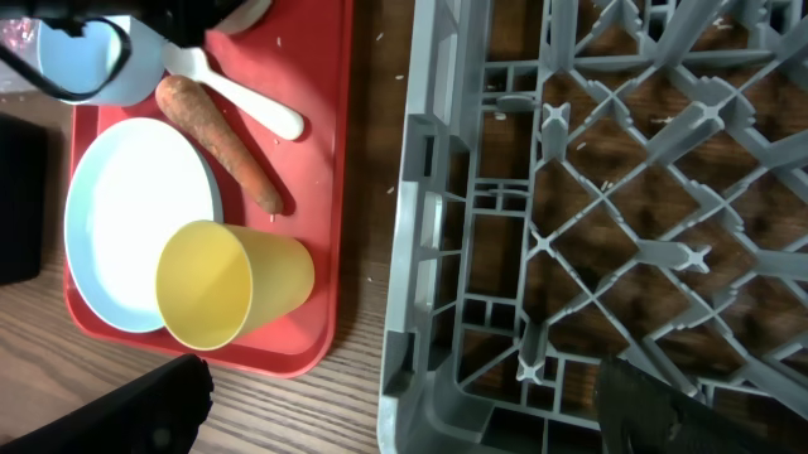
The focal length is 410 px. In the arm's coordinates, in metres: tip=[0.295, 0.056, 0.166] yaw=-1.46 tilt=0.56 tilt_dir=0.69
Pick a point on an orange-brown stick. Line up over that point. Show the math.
Orange-brown stick: at (186, 105)
Where the gripper would land: (488, 293)
Gap right in the picture ~ -0.227 m
Gap up in the picture ~ 0.134 m
Picture right, in the arm's axes = (cos(yaw), sin(yaw)) = (cos(-1.46), sin(-1.46)) = (0.111, -0.994)
Picture up, in the arm's axes = (-sin(yaw), cos(yaw)) = (0.994, 0.111)
Move = gap right * picture right + gap up * picture up = -0.227 * (0.111, -0.994) + 0.134 * (0.994, 0.111) = (0.108, 0.241) m
Goal = tip + move = (0.295, 0.056) + (0.108, 0.241) = (0.403, 0.297) m
Length of the move = sqrt(0.108**2 + 0.241**2) = 0.264 m
Lined up before moving (within 0.02 m)? 0.264 >= 0.02, so no
